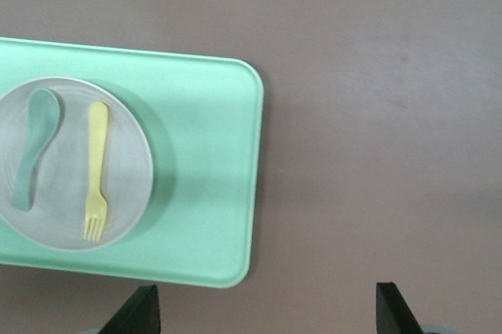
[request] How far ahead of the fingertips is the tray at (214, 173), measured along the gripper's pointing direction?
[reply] Estimated 10 inches.
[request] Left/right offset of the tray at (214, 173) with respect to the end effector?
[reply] Around 3 inches to the left.
